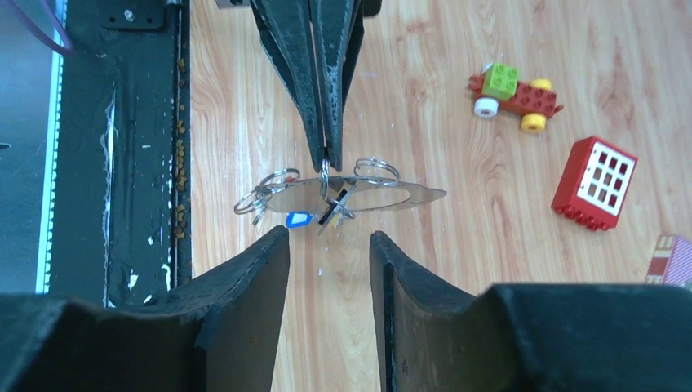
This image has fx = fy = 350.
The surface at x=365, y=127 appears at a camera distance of 0.423 m.
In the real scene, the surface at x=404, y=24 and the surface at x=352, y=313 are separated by 0.362 m, point to point.
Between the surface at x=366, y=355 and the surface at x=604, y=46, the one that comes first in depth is the surface at x=366, y=355.
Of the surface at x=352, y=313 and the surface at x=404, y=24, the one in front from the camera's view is the surface at x=352, y=313.
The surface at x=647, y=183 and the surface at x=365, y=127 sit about 0.383 m from each other.
